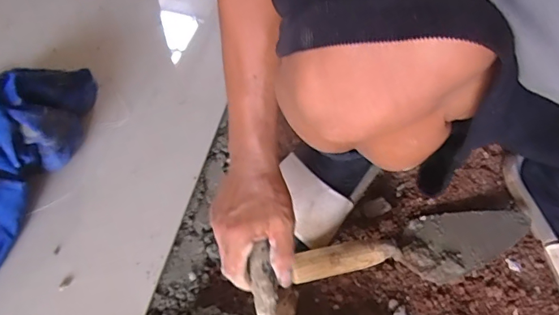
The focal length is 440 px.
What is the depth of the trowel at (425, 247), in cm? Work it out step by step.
Edges: (295, 262), (529, 230)
Physical size ≈ 29.5 cm
Apparent size = √((529 - 295)² + (262 - 230)²) = 236 px
Depth = focal length · physical size / apparent size = 440 · 29.5 / 236 = 55.0 cm
